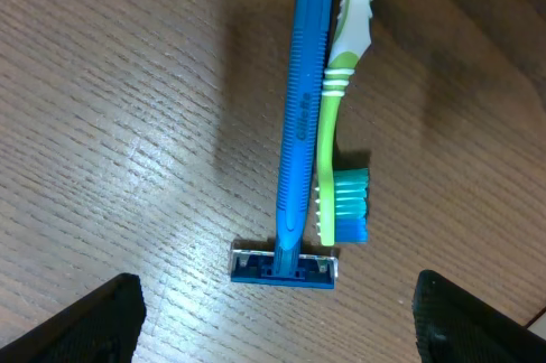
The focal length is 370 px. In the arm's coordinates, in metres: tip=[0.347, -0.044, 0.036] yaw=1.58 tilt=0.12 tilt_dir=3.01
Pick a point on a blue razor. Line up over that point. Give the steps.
Blue razor: pixel (280, 268)
Spot straight below the gripper: (266, 208)
Error right in the image ≈ 0.006 m
Error up in the image ≈ -0.016 m
Image right, in the arm's axes = (cos(yaw), sin(yaw)) = (cos(1.58), sin(1.58)) = (-0.009, 1.000)
Image up, in the arm's axes = (-sin(yaw), cos(yaw)) = (-1.000, -0.009)
Move = error right × image right + error up × image up = 0.006 × (-0.009, 1.000) + (-0.016) × (-1.000, -0.009) = (0.016, 0.006) m
Target = tip + move = (0.347, -0.044) + (0.016, 0.006) = (0.363, -0.038) m
Length of the move = √(0.016² + 0.006²) = 0.017 m
Lined up already (within 0.02 m)? 0.017 < 0.02, so yes
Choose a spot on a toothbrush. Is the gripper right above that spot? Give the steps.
Toothbrush: pixel (342, 184)
Spot straight below the gripper: (266, 208)
Error right in the image ≈ 0.026 m
Error up in the image ≈ 0.015 m
Image right, in the arm's axes = (cos(yaw), sin(yaw)) = (cos(1.58), sin(1.58)) = (-0.009, 1.000)
Image up, in the arm's axes = (-sin(yaw), cos(yaw)) = (-1.000, -0.009)
Move = error right × image right + error up × image up = 0.026 × (-0.009, 1.000) + 0.015 × (-1.000, -0.009) = (-0.015, 0.026) m
Target = tip + move = (0.347, -0.044) + (-0.015, 0.026) = (0.332, -0.018) m
Length of the move = √((-0.015)² + 0.026²) = 0.030 m
Lined up (within 0.02 m)? 0.030 ≥ 0.02, so no
